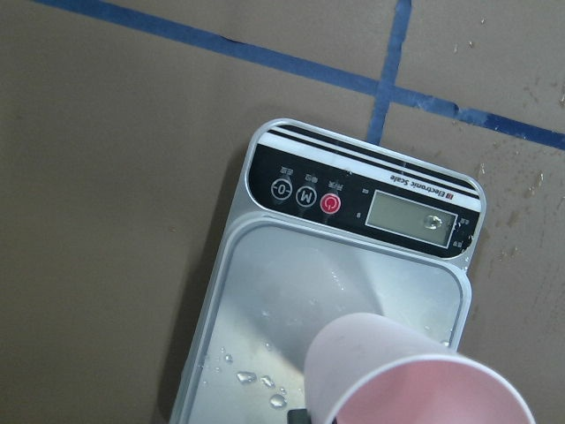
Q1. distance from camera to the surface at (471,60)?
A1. About 25.9 centimeters.

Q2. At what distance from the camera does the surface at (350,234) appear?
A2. About 23.6 centimeters.

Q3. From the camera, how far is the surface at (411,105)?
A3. About 25.5 centimeters.

